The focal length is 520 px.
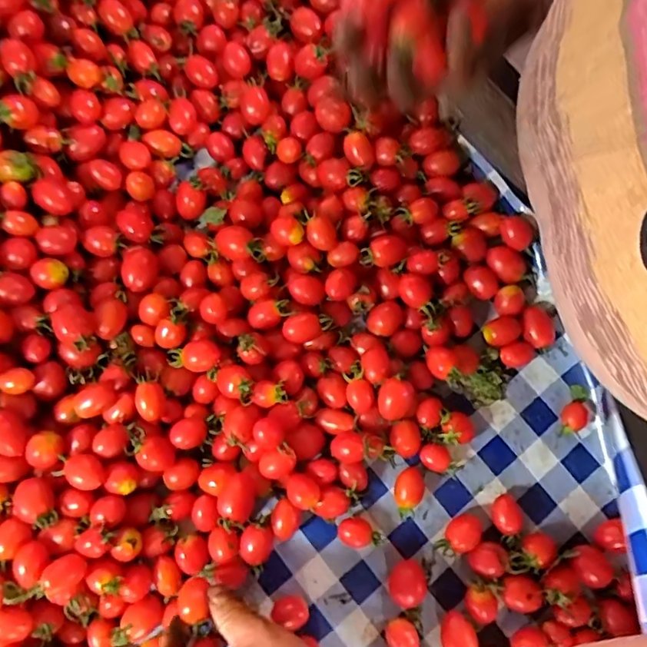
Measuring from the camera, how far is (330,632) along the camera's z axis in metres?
0.397

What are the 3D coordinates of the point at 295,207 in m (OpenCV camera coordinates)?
(-0.023, -0.096, 0.434)

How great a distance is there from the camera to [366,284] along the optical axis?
435 millimetres

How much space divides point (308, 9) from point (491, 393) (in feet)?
1.186

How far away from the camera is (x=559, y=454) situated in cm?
43.1

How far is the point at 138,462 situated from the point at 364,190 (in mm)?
276

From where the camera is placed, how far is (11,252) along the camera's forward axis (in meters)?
0.392

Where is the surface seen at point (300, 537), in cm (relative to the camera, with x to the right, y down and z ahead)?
(-1.8, 16.7, 40.9)

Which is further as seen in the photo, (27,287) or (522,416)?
(522,416)

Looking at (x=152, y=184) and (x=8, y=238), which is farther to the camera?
(x=152, y=184)

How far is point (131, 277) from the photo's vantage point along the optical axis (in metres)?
0.424

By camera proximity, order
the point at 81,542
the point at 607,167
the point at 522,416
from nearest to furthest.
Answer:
1. the point at 607,167
2. the point at 81,542
3. the point at 522,416

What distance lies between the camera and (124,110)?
0.441 m

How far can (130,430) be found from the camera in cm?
39.0

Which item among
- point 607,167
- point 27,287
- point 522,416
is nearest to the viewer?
point 607,167

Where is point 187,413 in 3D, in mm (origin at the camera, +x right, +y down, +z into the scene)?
(-108, 71, 416)

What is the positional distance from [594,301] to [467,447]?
0.211 metres

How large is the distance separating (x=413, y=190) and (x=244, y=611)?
34.6 cm

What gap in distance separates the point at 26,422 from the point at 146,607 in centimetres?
16.2

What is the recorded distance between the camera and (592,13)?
241 millimetres

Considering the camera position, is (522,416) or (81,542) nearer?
(81,542)

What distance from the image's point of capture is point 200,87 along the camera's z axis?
467 mm

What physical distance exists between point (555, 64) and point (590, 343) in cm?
14.2
